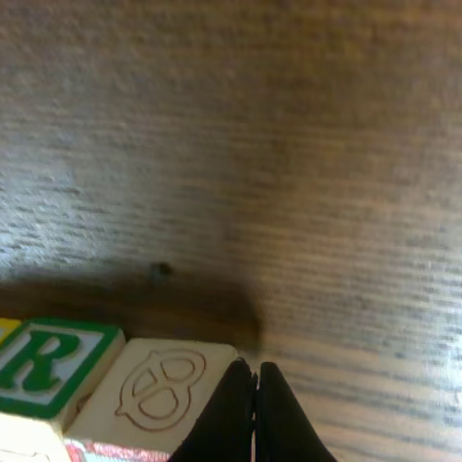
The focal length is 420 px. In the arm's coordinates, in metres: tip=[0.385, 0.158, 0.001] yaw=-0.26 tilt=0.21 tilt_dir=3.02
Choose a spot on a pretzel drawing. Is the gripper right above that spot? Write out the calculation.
Pretzel drawing: at (159, 384)
Spot straight below the gripper: (258, 356)
Offset right in the picture ≈ -0.019 m
Offset up in the picture ≈ 0.002 m
Picture right, in the arm's axes = (cos(yaw), sin(yaw)) = (cos(-0.26), sin(-0.26)) = (0.966, -0.257)
Picture up, in the arm's axes = (-sin(yaw), cos(yaw)) = (0.257, 0.966)
Move = offset right × picture right + offset up × picture up = -0.019 × (0.966, -0.257) + 0.002 × (0.257, 0.966) = (-0.018, 0.007) m
Goal = tip + move = (0.385, 0.158) + (-0.018, 0.007) = (0.367, 0.165) m
Distance to move = √((-0.018)² + 0.007²) = 0.019 m
Lined up (within 0.02 m)? 0.019 < 0.02, so yes
